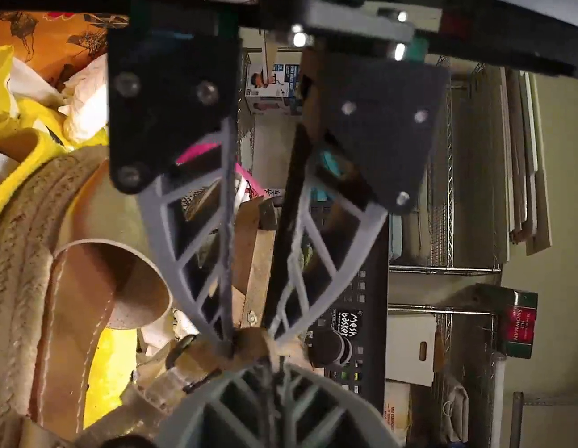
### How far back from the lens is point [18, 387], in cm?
15.5 centimeters

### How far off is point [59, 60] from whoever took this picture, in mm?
327 millimeters

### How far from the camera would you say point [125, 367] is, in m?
0.358 meters

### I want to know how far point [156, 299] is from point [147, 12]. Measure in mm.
195 millimeters

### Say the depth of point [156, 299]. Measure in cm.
25.7 centimeters

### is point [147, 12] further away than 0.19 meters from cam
no

